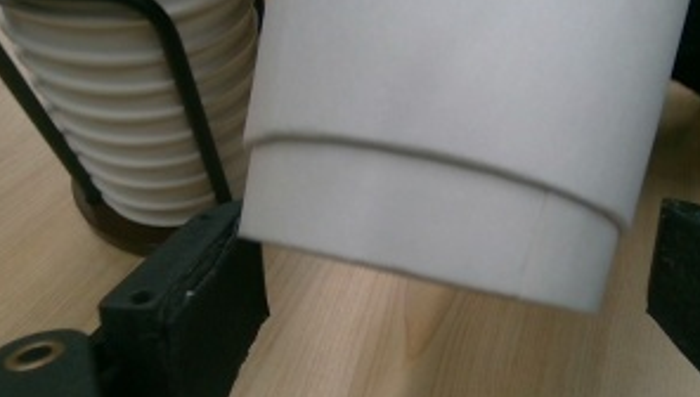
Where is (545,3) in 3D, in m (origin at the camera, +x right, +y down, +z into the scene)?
(0.028, -0.028, 0.070)

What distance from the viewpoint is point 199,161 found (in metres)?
0.219

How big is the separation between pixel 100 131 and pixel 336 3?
155 mm

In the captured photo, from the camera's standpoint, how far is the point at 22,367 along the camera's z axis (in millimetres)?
65

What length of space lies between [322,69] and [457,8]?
2.2cm

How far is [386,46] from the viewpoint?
75mm

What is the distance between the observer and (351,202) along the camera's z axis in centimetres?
7.7

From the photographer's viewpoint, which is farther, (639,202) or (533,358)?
(639,202)

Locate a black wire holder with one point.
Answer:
[185,69]

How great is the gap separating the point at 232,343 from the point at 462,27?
61 millimetres

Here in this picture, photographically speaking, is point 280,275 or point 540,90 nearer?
point 540,90

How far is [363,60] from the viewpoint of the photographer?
0.249 ft

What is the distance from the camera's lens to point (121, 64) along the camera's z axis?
0.177 m

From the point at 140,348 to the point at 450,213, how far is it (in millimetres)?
45

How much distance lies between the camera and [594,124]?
0.074 metres

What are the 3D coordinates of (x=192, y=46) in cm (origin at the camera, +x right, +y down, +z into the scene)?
(-5.3, -5.2, 18.0)

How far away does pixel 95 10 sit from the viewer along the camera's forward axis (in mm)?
164

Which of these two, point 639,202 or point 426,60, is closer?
point 426,60
